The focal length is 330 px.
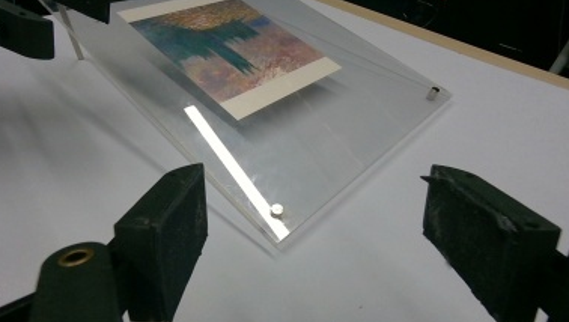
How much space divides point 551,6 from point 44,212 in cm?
186.2

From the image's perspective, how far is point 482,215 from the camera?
0.07m

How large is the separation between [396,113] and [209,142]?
0.17m

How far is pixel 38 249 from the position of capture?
0.18 meters

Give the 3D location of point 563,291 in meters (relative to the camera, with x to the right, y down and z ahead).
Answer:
(0.054, 0.025, 0.062)

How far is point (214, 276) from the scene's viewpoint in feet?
0.58

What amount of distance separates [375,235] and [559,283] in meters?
0.14

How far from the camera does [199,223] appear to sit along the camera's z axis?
9.2cm

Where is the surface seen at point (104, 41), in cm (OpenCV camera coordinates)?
(-21.6, -14.4, 39.3)

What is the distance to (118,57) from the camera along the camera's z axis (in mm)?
361

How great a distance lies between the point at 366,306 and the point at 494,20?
1.82 metres

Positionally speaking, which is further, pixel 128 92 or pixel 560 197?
pixel 128 92

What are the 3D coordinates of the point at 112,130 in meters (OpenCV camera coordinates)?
(-0.142, -0.025, 0.269)

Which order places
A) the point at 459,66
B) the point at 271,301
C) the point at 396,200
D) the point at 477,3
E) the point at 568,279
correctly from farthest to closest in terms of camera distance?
the point at 477,3 → the point at 459,66 → the point at 396,200 → the point at 271,301 → the point at 568,279

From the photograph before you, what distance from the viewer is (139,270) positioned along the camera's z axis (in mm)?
69

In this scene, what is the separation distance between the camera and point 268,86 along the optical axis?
27.7cm

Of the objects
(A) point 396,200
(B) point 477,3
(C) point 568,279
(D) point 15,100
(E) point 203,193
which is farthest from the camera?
(B) point 477,3

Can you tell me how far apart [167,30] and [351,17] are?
0.31 meters

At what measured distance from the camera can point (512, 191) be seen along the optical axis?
0.24m

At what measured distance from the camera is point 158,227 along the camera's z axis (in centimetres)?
6.7

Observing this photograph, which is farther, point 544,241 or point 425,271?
point 425,271

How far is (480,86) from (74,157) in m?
0.39

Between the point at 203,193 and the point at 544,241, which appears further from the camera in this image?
the point at 203,193
